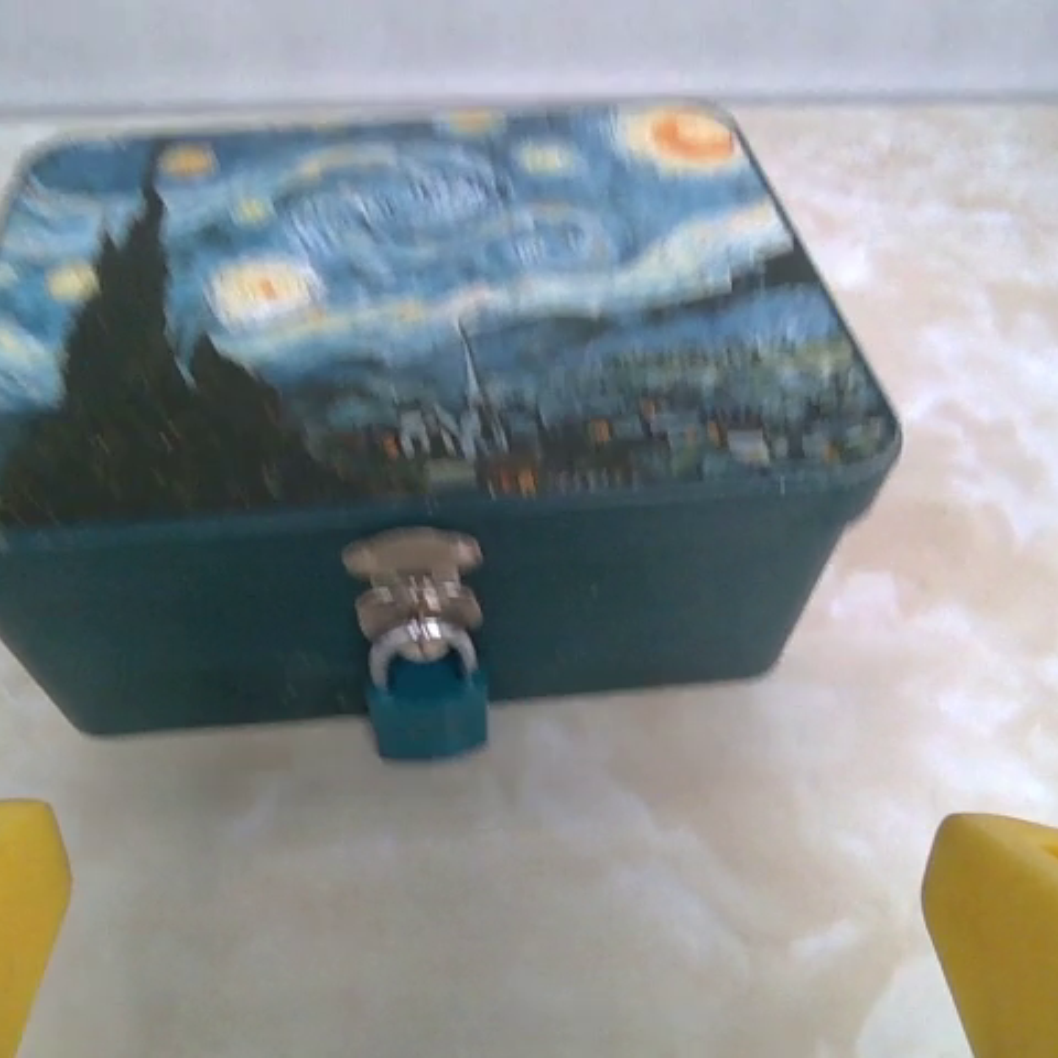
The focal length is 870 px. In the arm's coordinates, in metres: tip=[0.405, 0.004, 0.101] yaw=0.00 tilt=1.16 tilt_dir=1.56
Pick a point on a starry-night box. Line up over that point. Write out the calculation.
Starry-night box: pixel (395, 331)
Going straight down, the gripper lands at: (483, 1024)
Gap right in the image: about -0.018 m
Gap up in the image: about 0.102 m
Image right, in the arm's axes = (cos(yaw), sin(yaw)) = (cos(0.00), sin(0.00)) = (1.000, 0.000)
Image up, in the arm's axes = (-sin(yaw), cos(yaw)) = (0.000, 1.000)
Move = gap right * image right + gap up * image up = -0.018 * (1.000, 0.000) + 0.102 * (0.000, 1.000) = (-0.018, 0.102) m
New position = tip + move = (0.405, 0.004) + (-0.018, 0.102) = (0.387, 0.106) m
Length of the move = sqrt((-0.018)^2 + 0.102^2) = 0.104 m
Lined up before moving (within 0.02 m)? 0.104 >= 0.02, so no
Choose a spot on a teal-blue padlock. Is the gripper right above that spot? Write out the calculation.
Teal-blue padlock: pixel (430, 710)
Going straight down, the gripper lands at: (483, 1024)
Gap right in the image: about -0.011 m
Gap up in the image: about 0.052 m
Image right, in the arm's axes = (cos(yaw), sin(yaw)) = (cos(0.00), sin(0.00)) = (1.000, 0.000)
Image up, in the arm's axes = (-sin(yaw), cos(yaw)) = (0.000, 1.000)
Move = gap right * image right + gap up * image up = -0.011 * (1.000, 0.000) + 0.052 * (0.000, 1.000) = (-0.011, 0.052) m
New position = tip + move = (0.405, 0.004) + (-0.011, 0.052) = (0.394, 0.056) m
Length of the move = sqrt((-0.011)^2 + 0.052^2) = 0.053 m
Lined up (within 0.02 m)? 0.053 >= 0.02, so no
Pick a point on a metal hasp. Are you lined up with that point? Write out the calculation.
Metal hasp: pixel (411, 578)
Going straight down, the gripper lands at: (483, 1024)
Gap right in the image: about -0.014 m
Gap up in the image: about 0.058 m
Image right, in the arm's axes = (cos(yaw), sin(yaw)) = (cos(0.00), sin(0.00)) = (1.000, 0.000)
Image up, in the arm's axes = (-sin(yaw), cos(yaw)) = (0.000, 1.000)
Move = gap right * image right + gap up * image up = -0.014 * (1.000, 0.000) + 0.058 * (0.000, 1.000) = (-0.014, 0.058) m
New position = tip + move = (0.405, 0.004) + (-0.014, 0.058) = (0.391, 0.062) m
Length of the move = sqrt((-0.014)^2 + 0.058^2) = 0.060 m
Lined up (within 0.02 m)? 0.060 >= 0.02, so no
